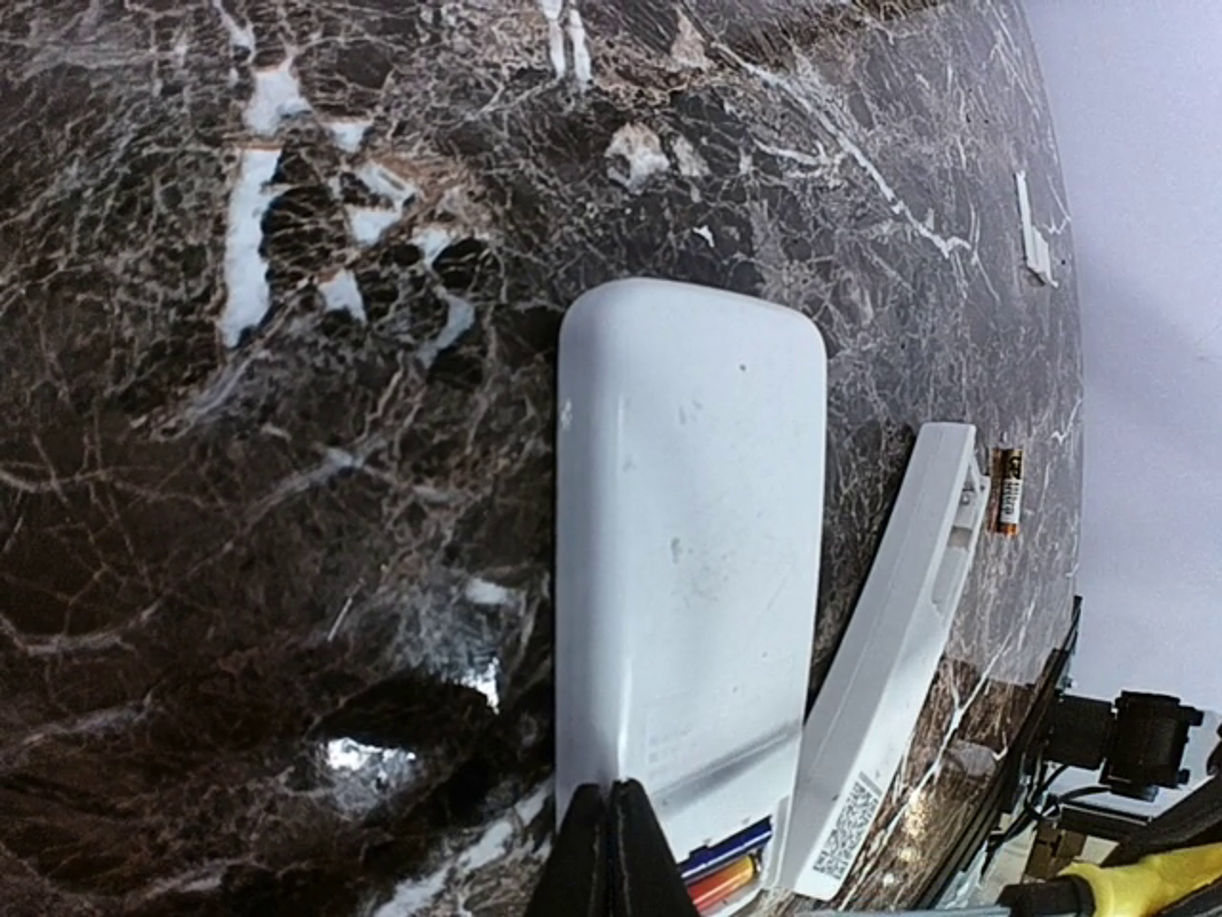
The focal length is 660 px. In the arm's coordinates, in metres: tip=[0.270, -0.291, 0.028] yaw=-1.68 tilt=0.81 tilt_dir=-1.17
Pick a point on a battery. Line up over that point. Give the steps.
Battery: at (1012, 457)
Spot straight below the gripper: (542, 768)
Error right in the picture ≈ 0.281 m
Error up in the picture ≈ 0.042 m
Picture right, in the arm's axes = (cos(yaw), sin(yaw)) = (cos(-1.68), sin(-1.68)) = (-0.109, -0.994)
Picture up, in the arm's axes = (-sin(yaw), cos(yaw)) = (0.994, -0.109)
Move = error right · picture right + error up · picture up = 0.281 · (-0.109, -0.994) + 0.042 · (0.994, -0.109) = (0.011, -0.284) m
Goal = tip + move = (0.270, -0.291) + (0.011, -0.284) = (0.281, -0.575) m
Distance to move = √(0.011² + (-0.284)²) = 0.284 m
Already lined up (within 0.02 m)? 0.284 ≥ 0.02, so no
